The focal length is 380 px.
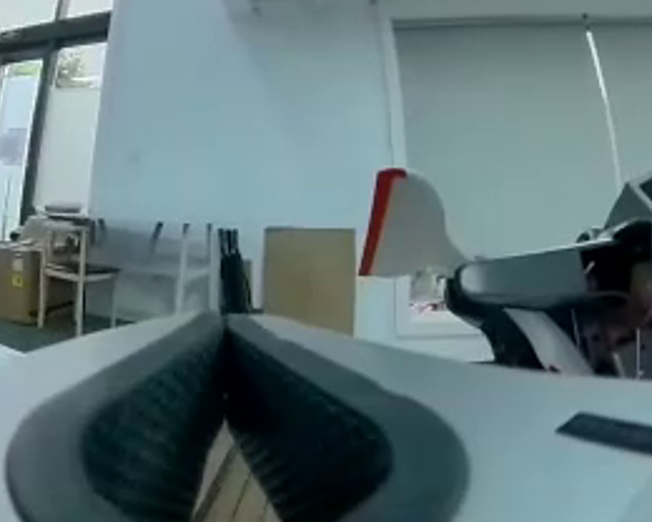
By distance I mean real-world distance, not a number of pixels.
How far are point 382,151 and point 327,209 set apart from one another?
540 mm

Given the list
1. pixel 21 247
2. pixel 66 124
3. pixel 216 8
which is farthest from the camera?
pixel 66 124

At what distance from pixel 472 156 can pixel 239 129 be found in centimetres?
167.9

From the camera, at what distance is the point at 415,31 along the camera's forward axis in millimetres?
2547

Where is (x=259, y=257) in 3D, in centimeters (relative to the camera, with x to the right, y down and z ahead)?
(-44.3, -1.5, 261.9)

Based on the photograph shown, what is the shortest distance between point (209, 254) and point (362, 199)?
106.6 centimetres

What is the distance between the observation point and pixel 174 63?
96.19 inches

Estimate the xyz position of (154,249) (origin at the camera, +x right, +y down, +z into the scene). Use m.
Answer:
(-1.038, -0.024, 2.219)

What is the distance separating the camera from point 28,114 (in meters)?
2.784

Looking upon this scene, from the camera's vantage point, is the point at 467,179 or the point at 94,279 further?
the point at 467,179

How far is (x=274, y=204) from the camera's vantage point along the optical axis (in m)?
2.583

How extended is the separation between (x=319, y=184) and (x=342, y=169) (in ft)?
0.603

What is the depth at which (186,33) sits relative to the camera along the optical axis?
2.411 metres

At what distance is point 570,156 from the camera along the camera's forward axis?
105.67 inches

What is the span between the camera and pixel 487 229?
2.728 metres

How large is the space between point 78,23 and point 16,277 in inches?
101.73

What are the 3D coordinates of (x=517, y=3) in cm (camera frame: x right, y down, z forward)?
(161.6, -179.4, 244.7)

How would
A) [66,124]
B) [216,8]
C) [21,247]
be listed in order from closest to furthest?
[21,247] < [216,8] < [66,124]

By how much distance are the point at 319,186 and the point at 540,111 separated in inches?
68.96

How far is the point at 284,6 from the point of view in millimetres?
2407

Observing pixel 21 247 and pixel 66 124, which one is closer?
pixel 21 247

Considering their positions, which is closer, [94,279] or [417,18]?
[94,279]

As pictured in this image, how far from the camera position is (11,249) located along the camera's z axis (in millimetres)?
1855
